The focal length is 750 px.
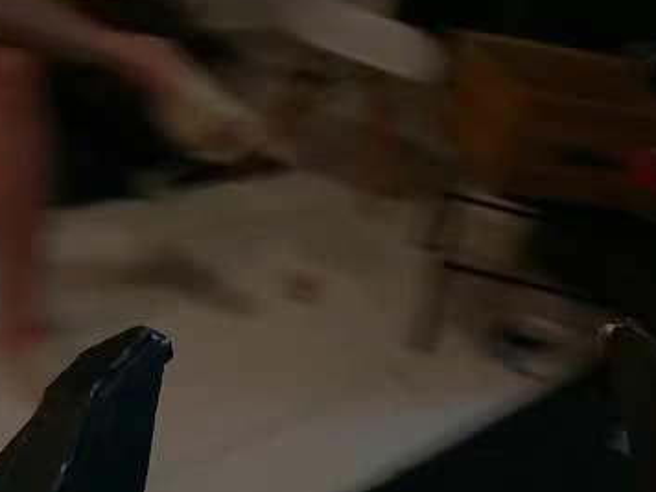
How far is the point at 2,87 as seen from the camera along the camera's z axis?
1.009m

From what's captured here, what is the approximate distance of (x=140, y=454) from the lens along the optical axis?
3.78 inches

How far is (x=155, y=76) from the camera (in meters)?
1.127

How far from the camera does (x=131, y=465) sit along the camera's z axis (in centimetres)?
8.8

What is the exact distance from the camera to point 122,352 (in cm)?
8.9

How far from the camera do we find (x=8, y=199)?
3.477ft
